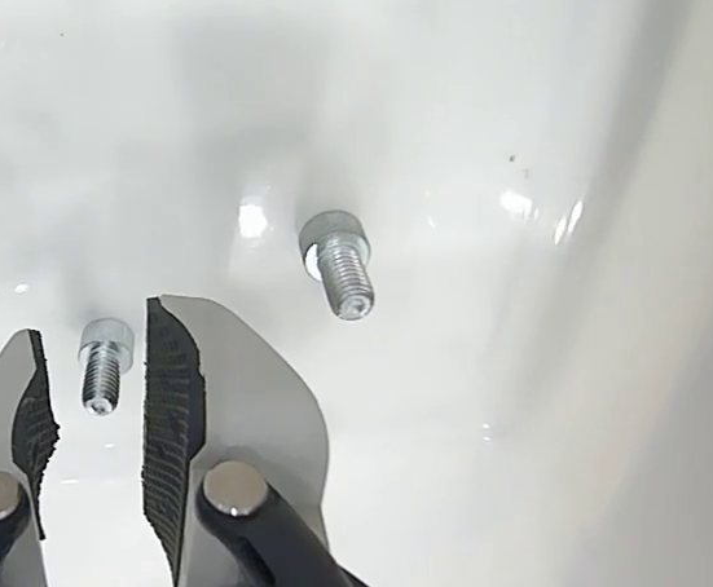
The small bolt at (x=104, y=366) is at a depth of 4.9 inches.
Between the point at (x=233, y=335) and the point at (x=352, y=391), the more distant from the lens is the point at (x=352, y=391).
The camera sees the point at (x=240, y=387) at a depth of 3.9 inches.
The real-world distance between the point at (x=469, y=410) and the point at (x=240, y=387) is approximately 3.5 inches.
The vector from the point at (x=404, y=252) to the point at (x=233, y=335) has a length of 1.7 inches.
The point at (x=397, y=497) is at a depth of 7.8 inches.
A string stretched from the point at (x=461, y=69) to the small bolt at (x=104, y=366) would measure 3.5 inches.
